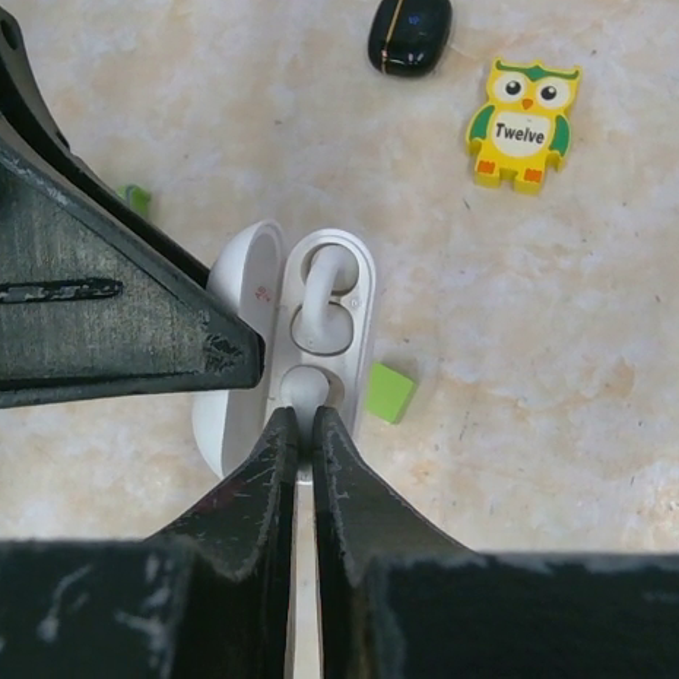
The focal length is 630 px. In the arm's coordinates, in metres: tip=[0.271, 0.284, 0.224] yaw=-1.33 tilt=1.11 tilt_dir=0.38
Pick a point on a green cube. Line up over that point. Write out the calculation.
Green cube: at (392, 387)
Spot straight below the gripper: (414, 450)
Gap right in the image ≈ -0.008 m
Gap up in the image ≈ 0.032 m
Image right, in the arm's axes = (cos(yaw), sin(yaw)) = (cos(-1.33), sin(-1.33)) = (0.238, -0.971)
Image up, in the arm's axes = (-sin(yaw), cos(yaw)) = (0.971, 0.238)
Move = gap right × image right + gap up × image up = -0.008 × (0.238, -0.971) + 0.032 × (0.971, 0.238) = (0.029, 0.015) m
New position = tip + move = (0.271, 0.284) + (0.029, 0.015) = (0.300, 0.299) m
Distance to move = √(0.029² + 0.015²) = 0.033 m
Lined up already (within 0.02 m)? 0.033 ≥ 0.02, so no
